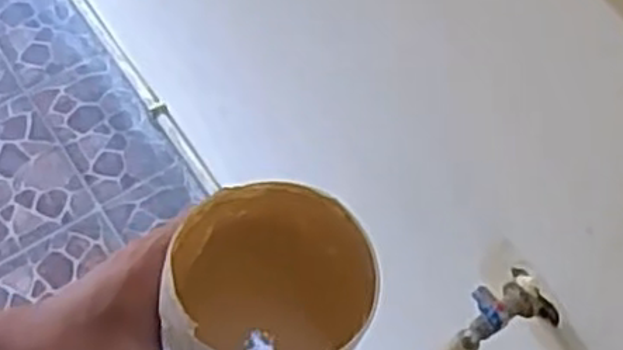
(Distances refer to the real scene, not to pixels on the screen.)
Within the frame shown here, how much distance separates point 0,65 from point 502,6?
100.9 cm

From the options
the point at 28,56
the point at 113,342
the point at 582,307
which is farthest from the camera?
the point at 28,56

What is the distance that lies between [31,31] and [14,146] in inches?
10.30

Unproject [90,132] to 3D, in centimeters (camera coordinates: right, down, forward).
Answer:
(-41.3, -8.0, 171.8)

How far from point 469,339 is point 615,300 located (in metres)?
0.127

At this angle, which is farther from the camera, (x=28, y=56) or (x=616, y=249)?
(x=28, y=56)

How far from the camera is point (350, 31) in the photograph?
5.134 ft

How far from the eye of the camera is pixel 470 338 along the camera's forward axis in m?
0.702

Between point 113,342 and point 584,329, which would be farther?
point 584,329

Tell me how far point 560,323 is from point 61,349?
43.3 centimetres

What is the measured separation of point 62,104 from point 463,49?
79.3 centimetres

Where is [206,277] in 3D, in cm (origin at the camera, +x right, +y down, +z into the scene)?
(-5.4, 5.3, 47.6)

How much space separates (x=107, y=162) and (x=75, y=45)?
0.908 ft

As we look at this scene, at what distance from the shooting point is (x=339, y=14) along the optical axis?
1.568 metres

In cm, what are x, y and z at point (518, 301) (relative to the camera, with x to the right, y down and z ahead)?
(16.7, 10.2, 72.6)

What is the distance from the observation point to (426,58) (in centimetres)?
150.7

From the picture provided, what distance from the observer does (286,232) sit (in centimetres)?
44.9

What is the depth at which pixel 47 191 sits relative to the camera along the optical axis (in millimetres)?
1670

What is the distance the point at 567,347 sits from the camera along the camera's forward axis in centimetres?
72.7

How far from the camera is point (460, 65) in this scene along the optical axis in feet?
4.850

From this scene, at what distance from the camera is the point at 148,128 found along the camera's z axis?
171.1 cm

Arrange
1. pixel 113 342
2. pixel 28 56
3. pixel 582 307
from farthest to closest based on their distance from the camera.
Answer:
pixel 28 56 > pixel 582 307 > pixel 113 342
